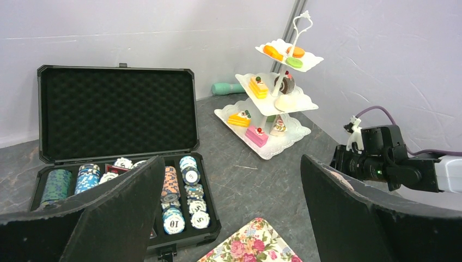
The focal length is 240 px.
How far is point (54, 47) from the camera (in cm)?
50.5
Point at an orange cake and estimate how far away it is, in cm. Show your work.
Position in the image: (257, 85)
Edges: (251, 77), (265, 97)
Apparent size = √((265 - 251)² + (97 - 77)²) = 24 px
Physical size ≈ 7.1 cm
Depth = focal length × physical size / apparent size = 240 × 7.1 / 24 = 71.0 cm
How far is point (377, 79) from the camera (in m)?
0.71
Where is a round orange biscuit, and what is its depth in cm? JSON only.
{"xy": [299, 52], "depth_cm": 64.6}
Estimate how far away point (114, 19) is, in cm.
54.2
